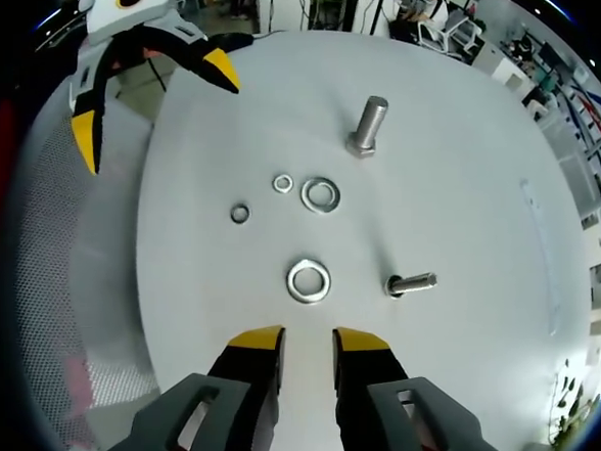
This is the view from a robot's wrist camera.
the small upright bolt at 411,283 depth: 13.5 centimetres
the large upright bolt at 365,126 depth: 18.0 centimetres
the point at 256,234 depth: 18.1 centimetres
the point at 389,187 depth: 20.3 centimetres
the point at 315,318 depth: 15.9 centimetres
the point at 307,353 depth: 14.9 centimetres
